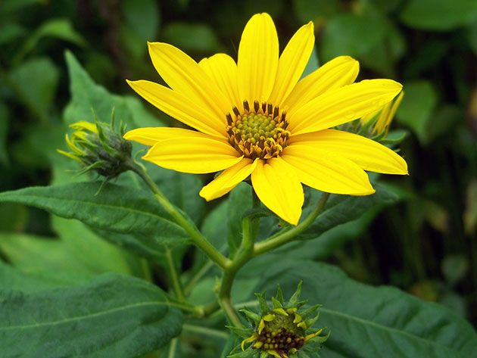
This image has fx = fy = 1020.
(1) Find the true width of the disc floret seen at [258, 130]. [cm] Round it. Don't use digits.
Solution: Two centimetres.
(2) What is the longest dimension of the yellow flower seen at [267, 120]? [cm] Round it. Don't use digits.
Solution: Eight centimetres.
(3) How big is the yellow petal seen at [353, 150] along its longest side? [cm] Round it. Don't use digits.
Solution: Three centimetres.
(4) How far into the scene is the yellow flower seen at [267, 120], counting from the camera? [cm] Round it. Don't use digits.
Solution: Twenty-eight centimetres.
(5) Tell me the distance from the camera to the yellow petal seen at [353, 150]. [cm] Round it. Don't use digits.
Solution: Twenty-six centimetres.
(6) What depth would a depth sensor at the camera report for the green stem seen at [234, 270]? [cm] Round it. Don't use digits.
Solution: Thirty centimetres.
